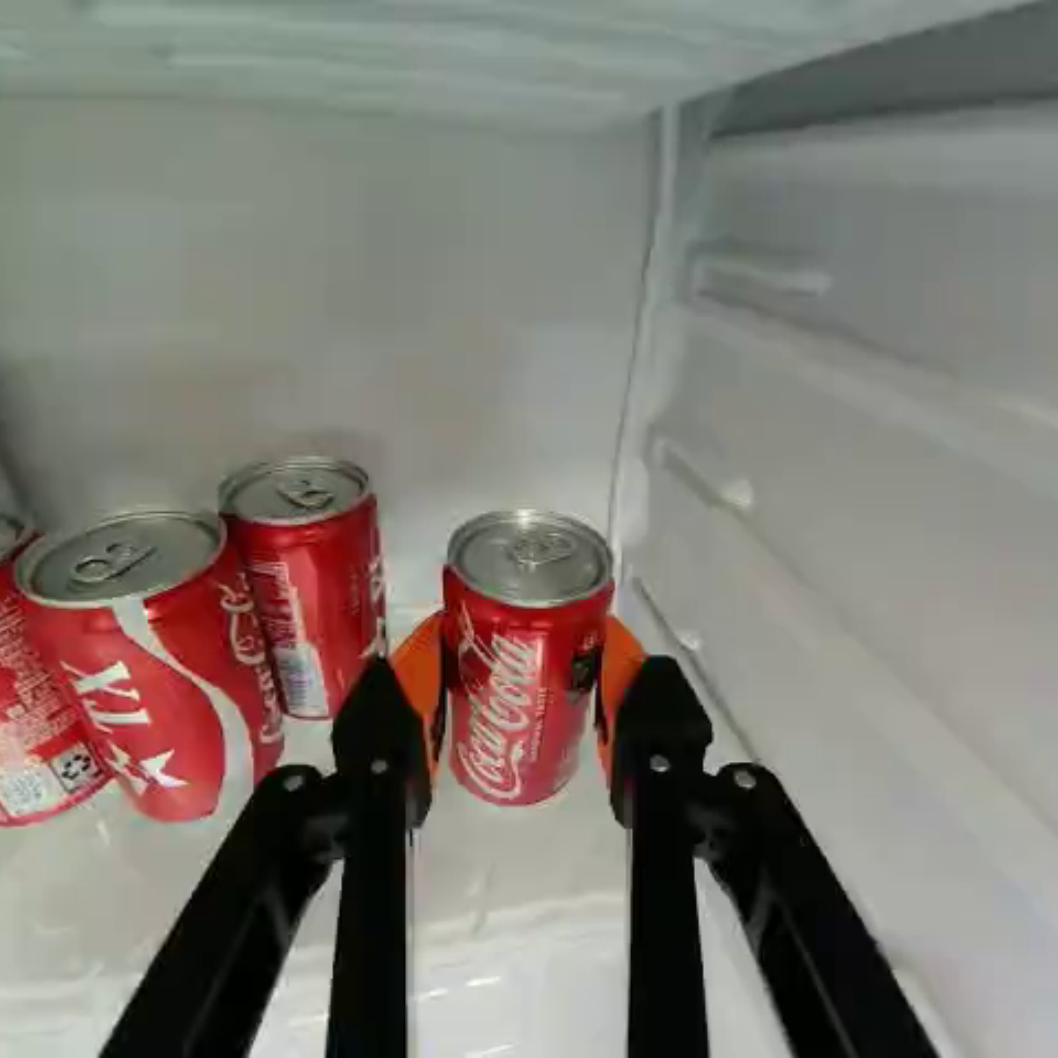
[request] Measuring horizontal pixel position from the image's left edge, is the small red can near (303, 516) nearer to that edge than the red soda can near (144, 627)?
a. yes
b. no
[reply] b
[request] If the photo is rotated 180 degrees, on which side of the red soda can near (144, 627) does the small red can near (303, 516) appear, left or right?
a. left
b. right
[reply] a
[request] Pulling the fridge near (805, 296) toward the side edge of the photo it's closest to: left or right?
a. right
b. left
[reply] a
